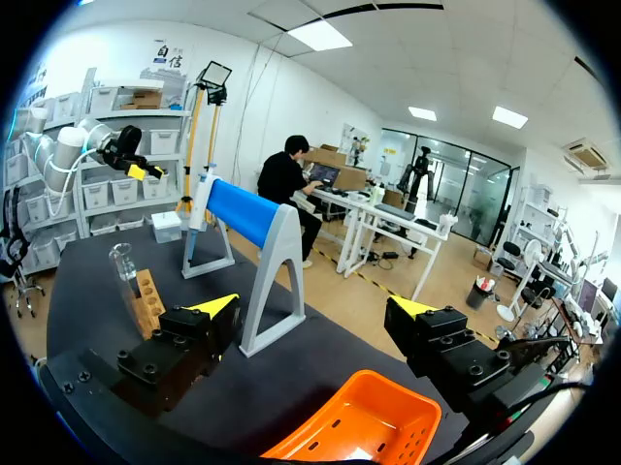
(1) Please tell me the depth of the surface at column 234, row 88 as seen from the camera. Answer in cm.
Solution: About 204.1 cm from the camera.
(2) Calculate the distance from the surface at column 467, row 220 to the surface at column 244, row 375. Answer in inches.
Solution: 228.5 in or so.
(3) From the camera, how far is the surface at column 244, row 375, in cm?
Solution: Around 26.4 cm.
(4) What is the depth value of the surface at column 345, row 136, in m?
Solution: Around 4.205 m.
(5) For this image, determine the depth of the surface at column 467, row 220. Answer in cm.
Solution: Looks like 430.6 cm.
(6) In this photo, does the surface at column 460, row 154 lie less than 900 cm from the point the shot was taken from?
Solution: yes
